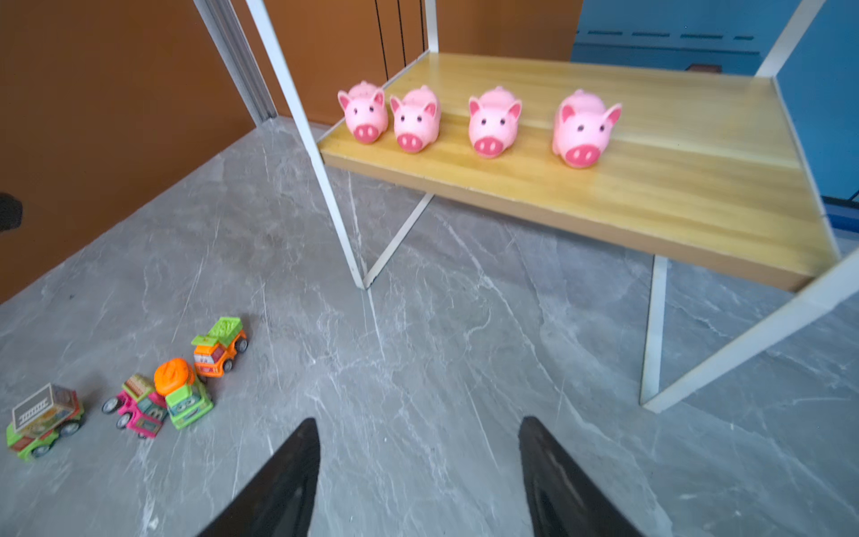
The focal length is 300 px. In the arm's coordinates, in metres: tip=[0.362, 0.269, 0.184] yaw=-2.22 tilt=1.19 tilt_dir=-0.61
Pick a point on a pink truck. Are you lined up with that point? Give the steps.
Pink truck: at (141, 405)
Spot straight below the gripper: (442, 494)
Gap right in the picture ≈ -0.258 m
Gap up in the picture ≈ 0.062 m
Picture right, in the arm's axes = (cos(yaw), sin(yaw)) = (cos(-2.22), sin(-2.22)) = (-0.605, -0.797)
Picture up, in the arm's axes = (-sin(yaw), cos(yaw)) = (0.797, -0.605)
Move = gap right · picture right + gap up · picture up = -0.258 · (-0.605, -0.797) + 0.062 · (0.797, -0.605) = (0.206, 0.168) m
Goal = tip + move = (0.362, 0.269) + (0.206, 0.168) = (0.568, 0.437) m
Distance to move = √(0.206² + 0.168²) = 0.266 m
Lined up (within 0.02 m)? 0.266 ≥ 0.02, so no
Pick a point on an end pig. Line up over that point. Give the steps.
End pig: at (586, 121)
Spot straight below the gripper: (442, 494)
Gap right in the picture ≈ 0.097 m
Gap up in the picture ≈ 0.138 m
Picture right, in the arm's axes = (cos(yaw), sin(yaw)) = (cos(-2.22), sin(-2.22)) = (-0.605, -0.797)
Picture up, in the arm's axes = (-sin(yaw), cos(yaw)) = (0.797, -0.605)
Move = gap right · picture right + gap up · picture up = 0.097 · (-0.605, -0.797) + 0.138 · (0.797, -0.605) = (0.051, -0.161) m
Goal = tip + move = (0.362, 0.269) + (0.051, -0.161) = (0.413, 0.108) m
Distance to move = √(0.051² + (-0.161)²) = 0.169 m
Lined up already (within 0.02 m)? 0.169 ≥ 0.02, so no
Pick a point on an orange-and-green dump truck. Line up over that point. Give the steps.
Orange-and-green dump truck: at (222, 343)
Spot straight below the gripper: (442, 494)
Gap right in the picture ≈ -0.202 m
Gap up in the picture ≈ 0.111 m
Picture right, in the arm's axes = (cos(yaw), sin(yaw)) = (cos(-2.22), sin(-2.22)) = (-0.605, -0.797)
Picture up, in the arm's axes = (-sin(yaw), cos(yaw)) = (0.797, -0.605)
Move = gap right · picture right + gap up · picture up = -0.202 · (-0.605, -0.797) + 0.111 · (0.797, -0.605) = (0.211, 0.094) m
Goal = tip + move = (0.362, 0.269) + (0.211, 0.094) = (0.573, 0.363) m
Distance to move = √(0.211² + 0.094²) = 0.231 m
Lined up already (within 0.02 m)? 0.231 ≥ 0.02, so no
